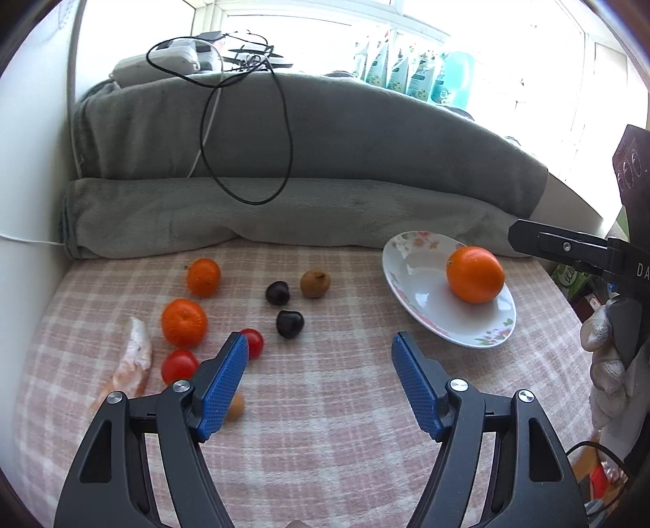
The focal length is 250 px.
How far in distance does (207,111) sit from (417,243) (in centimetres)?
30.1

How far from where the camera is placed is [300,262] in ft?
0.93

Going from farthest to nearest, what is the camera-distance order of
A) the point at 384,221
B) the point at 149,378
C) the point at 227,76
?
1. the point at 384,221
2. the point at 227,76
3. the point at 149,378

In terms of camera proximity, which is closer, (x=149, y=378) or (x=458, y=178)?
(x=149, y=378)

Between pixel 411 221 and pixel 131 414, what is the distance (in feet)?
1.13

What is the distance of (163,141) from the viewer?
230mm

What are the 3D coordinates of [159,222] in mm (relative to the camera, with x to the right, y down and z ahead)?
(-186, -55, 243)

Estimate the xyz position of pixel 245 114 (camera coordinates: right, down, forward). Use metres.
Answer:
(-0.083, -0.175, 0.233)

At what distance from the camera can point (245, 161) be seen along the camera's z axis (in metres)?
0.27

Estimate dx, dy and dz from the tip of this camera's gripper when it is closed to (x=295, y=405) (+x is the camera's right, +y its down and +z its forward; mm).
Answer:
(-18, 65, 35)

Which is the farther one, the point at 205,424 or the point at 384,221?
the point at 384,221

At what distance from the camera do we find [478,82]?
49.5 cm

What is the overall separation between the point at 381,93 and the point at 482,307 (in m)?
0.28

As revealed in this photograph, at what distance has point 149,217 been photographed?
0.790ft

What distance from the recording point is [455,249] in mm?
306

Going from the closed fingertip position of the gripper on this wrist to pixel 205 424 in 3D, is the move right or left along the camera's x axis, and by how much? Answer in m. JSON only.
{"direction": "left", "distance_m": 0.036}

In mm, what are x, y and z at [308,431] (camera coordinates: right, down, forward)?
(-8, 115, 151)

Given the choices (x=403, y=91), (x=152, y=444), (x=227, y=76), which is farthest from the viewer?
(x=403, y=91)

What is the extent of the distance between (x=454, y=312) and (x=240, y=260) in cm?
24.6

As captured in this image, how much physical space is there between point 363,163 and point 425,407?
29.3 cm

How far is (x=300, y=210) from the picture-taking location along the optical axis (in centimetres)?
27.4

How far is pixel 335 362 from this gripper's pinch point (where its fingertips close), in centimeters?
8.1

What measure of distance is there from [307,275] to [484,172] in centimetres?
33.2

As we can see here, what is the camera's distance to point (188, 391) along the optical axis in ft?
0.22

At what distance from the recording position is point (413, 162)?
302mm

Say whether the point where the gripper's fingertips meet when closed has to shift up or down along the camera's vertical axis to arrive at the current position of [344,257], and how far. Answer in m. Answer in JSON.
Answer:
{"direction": "up", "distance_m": 0.050}

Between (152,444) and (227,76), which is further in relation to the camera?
(227,76)
